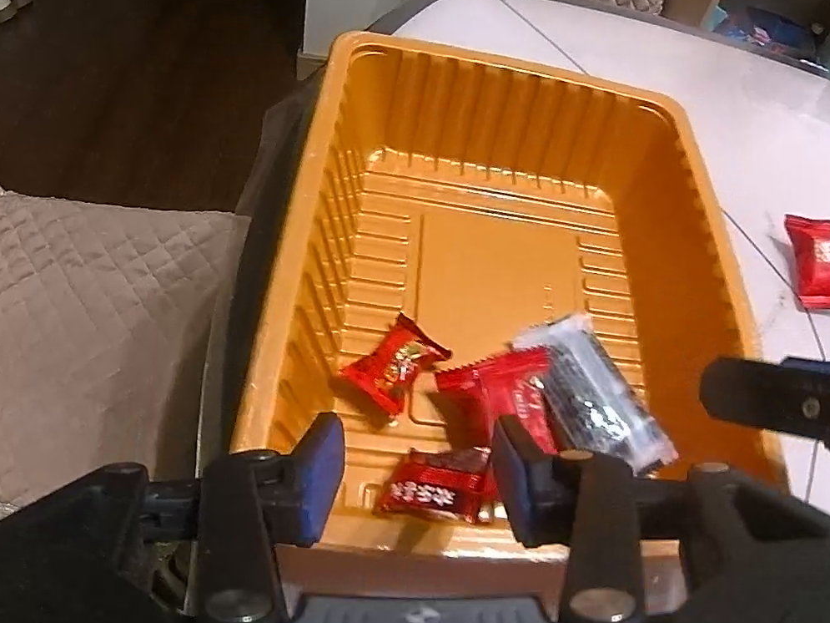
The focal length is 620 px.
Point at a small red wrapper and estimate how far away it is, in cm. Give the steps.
Pixel: (384, 374)
Edge pixels: (366, 395), (423, 332)
Size in pixels = √((423 - 366)² + (395 - 332)²) = 85 px
Physical size ≈ 4.0 cm
Distance = focal length × physical size / size in pixels = 620 × 4.0 / 85 = 29.2 cm
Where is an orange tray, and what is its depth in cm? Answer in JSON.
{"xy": [480, 197], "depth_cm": 37.1}
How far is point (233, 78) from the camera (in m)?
1.53
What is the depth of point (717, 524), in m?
0.07
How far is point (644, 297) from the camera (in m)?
0.33
